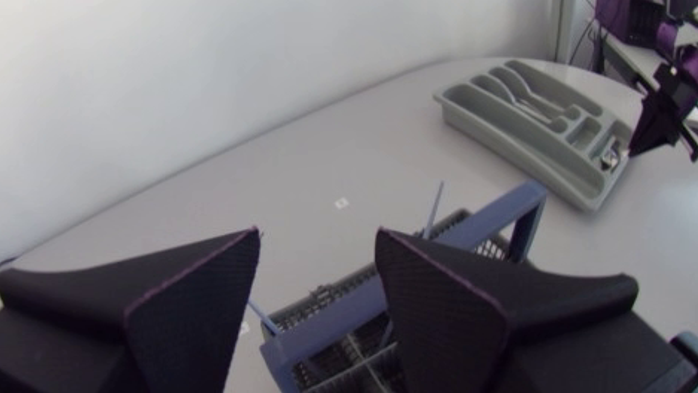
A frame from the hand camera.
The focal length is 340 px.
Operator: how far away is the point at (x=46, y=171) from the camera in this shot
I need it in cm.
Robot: Approximately 45.1 centimeters.
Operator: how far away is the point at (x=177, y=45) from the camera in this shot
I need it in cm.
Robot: Approximately 48.5 centimeters.
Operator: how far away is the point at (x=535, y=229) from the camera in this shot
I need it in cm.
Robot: Approximately 23.8 centimeters.
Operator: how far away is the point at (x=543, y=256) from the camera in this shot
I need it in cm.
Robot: Approximately 39.4 centimeters.
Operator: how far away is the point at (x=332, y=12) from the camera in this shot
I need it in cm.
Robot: Approximately 61.1 centimeters.
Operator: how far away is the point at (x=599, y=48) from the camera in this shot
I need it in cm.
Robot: Approximately 104.9 centimeters.
